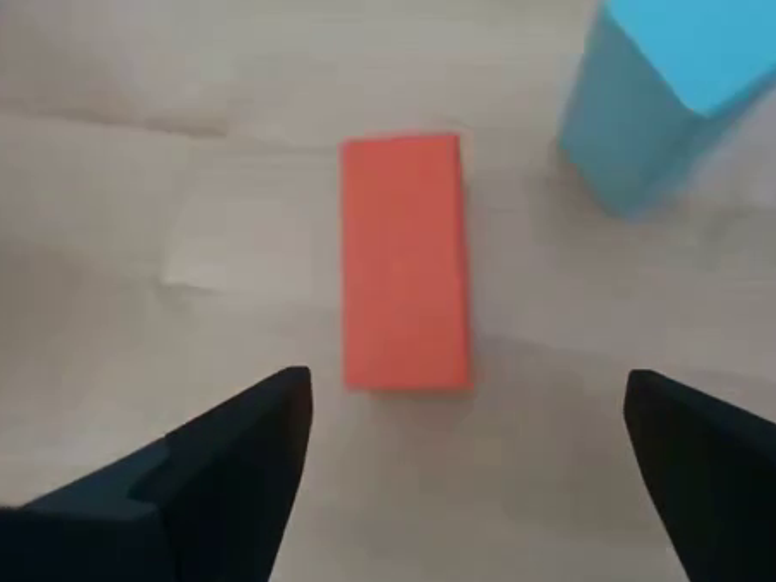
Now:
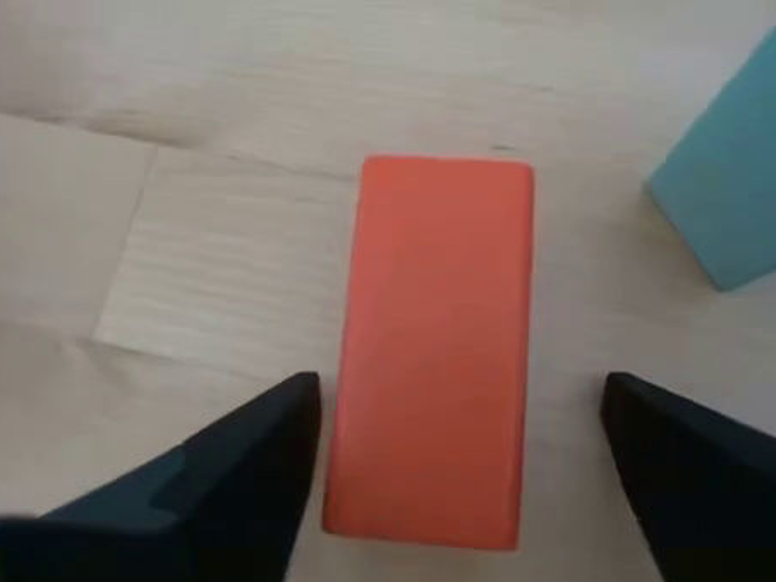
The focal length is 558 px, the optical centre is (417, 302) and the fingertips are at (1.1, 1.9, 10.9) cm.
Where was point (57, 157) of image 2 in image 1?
[125, 150]
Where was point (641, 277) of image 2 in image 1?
[559, 211]
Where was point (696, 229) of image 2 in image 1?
[591, 171]
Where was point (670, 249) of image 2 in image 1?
[580, 188]
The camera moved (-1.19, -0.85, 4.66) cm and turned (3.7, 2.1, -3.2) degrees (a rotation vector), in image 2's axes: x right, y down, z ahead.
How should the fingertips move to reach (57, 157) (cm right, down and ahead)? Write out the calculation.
Match in image 1: (125, 150)
Lens distortion: small
Without the rotation = (125, 150) rotated by (-3.7, -2.1, 3.2) degrees = (112, 169)
Parallax in x = 112 - 57 = 55 px
Pixels from centre = 112 - 417 = -305 px
Depth = (focal length * move right - pixels from centre * move ahead) / parallax = (558 * (-1.19) - (-305) * 4.66) / 55 = (-664.02 - (-1421.3)) / 55 = 757.28 / 55 = 13.8 cm
Right of the camera = (x - centre x) * depth / focal length = (57 - 417) * 13.8 / 558 = -8.9 cm
Down from the camera = (y - centre y) * depth / focal length = (157 - 302) * 13.8 / 558 = -3.6 cm
From the fingertips = (right, down, depth) - fingertips = (-8.9, -3.6, 13.8) - (1.1, 1.9, 10.9) = (-10.0, -5.5, 2.9) cm
If I closed now, would that point be between the fingertips? no
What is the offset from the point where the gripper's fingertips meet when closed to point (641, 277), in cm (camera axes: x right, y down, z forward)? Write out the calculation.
Match in image 1: (559, 211)
Lens distortion: small
Without the rotation = (559, 211) rotated by (-3.7, -2.1, 3.2) degrees = (540, 256)
Parallax in x = 540 - 641 = -101 px
Pixels from centre = 540 - 417 = 123 px
Depth = (focal length * move right - pixels from centre * move ahead) / parallax = (558 * (-1.19) - 123 * 4.66) / (-101) = (-664.02 - 573.18) / (-101) = -1237.2 / (-101) = 12.2 cm
Right of the camera = (x - centre x) * depth / focal length = (641 - 417) * 12.2 / 558 = 4.9 cm
Down from the camera = (y - centre y) * depth / focal length = (277 - 302) * 12.2 / 558 = -0.5 cm
From the fingertips = (right, down, depth) - fingertips = (4.9, -0.5, 12.2) - (1.1, 1.9, 10.9) = (3.8, -2.4, 1.3) cm
If I closed now, would that point be between the fingertips? no
